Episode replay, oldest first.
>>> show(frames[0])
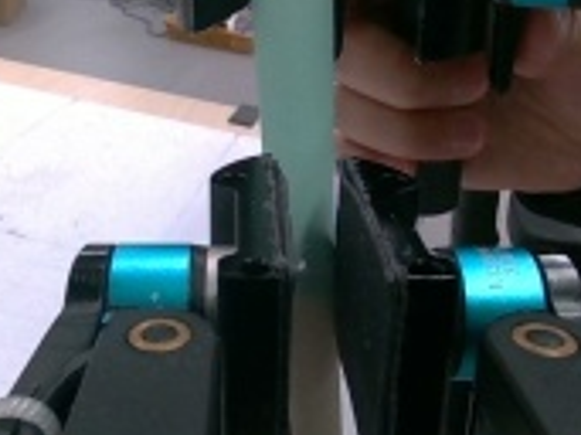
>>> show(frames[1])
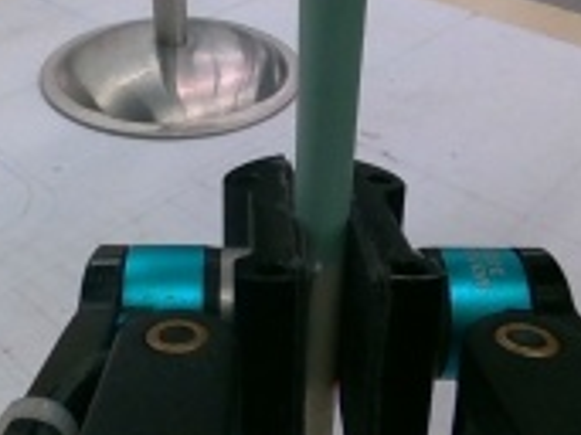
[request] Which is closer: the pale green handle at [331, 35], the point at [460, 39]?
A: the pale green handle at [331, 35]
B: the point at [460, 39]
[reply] A
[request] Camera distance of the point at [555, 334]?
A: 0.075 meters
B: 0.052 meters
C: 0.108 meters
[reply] A
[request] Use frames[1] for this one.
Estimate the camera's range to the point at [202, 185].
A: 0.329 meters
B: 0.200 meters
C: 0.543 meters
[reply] A
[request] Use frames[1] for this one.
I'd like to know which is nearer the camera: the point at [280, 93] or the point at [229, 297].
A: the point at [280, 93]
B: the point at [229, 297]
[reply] B
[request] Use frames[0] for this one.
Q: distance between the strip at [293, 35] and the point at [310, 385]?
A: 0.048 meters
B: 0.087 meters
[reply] A
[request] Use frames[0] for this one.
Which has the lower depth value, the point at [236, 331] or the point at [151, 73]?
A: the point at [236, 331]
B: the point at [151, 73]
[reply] A
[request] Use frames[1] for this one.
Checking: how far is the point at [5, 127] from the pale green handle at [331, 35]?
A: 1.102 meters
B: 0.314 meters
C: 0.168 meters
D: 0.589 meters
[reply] B
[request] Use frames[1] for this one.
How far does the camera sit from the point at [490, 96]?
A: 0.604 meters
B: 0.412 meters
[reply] B
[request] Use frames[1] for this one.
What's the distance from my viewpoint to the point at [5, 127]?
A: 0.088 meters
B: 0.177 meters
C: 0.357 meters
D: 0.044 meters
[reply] C
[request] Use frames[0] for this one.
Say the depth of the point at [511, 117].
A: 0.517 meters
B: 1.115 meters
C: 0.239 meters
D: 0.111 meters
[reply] C
